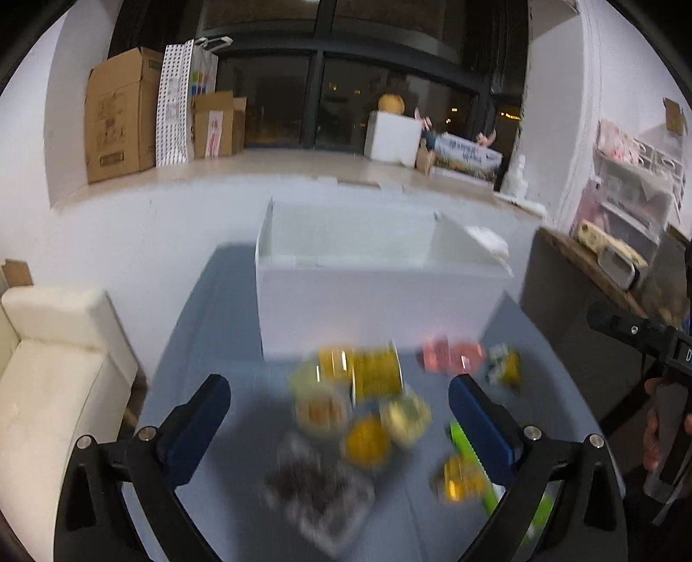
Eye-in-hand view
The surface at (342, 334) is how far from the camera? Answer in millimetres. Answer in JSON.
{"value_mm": 271}
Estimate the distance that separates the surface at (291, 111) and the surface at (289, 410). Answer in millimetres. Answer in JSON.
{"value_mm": 992}
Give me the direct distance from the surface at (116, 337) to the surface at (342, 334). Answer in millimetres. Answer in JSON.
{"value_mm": 712}
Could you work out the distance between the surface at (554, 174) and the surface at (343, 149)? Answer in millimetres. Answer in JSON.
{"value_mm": 777}
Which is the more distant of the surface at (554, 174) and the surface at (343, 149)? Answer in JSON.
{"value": "surface at (343, 149)"}
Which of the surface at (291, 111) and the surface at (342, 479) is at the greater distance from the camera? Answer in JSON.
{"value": "surface at (291, 111)"}
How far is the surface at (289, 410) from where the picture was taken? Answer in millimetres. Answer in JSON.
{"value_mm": 231}
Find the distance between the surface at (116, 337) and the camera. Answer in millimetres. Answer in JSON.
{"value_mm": 559}
